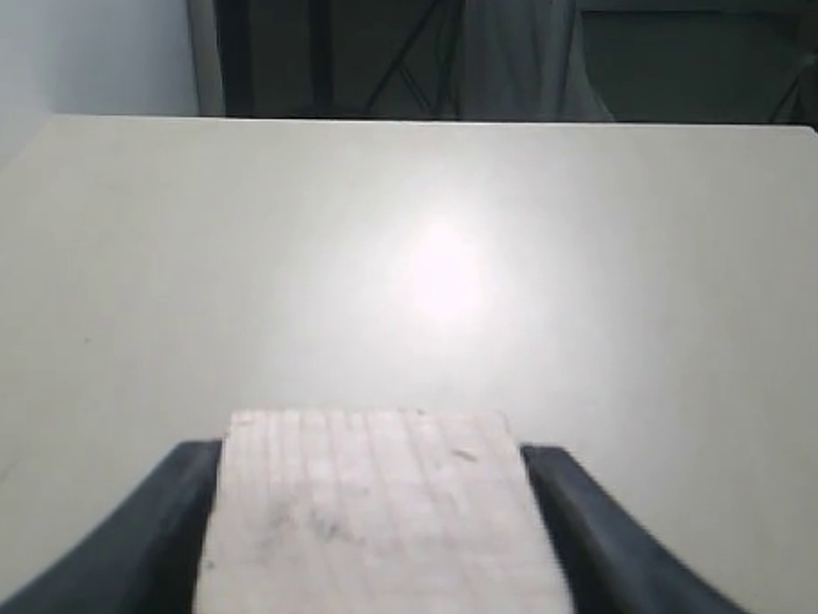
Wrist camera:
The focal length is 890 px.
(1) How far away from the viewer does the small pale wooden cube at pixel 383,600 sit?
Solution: 3.2 inches
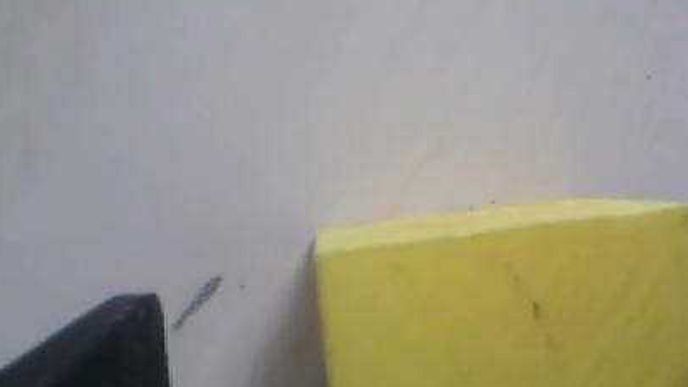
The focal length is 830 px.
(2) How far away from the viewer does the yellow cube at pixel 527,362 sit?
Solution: 4.7 inches
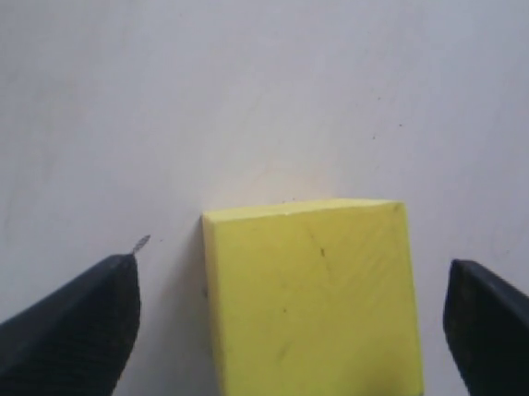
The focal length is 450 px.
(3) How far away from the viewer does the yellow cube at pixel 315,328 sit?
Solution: 5.0 inches
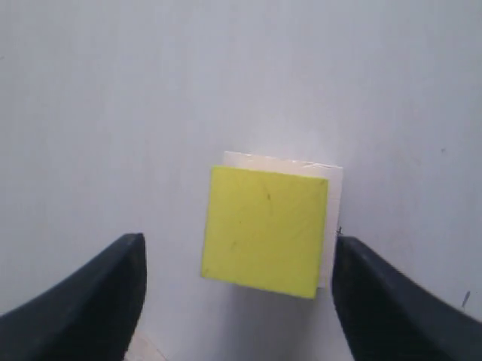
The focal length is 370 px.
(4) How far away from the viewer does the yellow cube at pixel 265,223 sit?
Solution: 7.4 inches
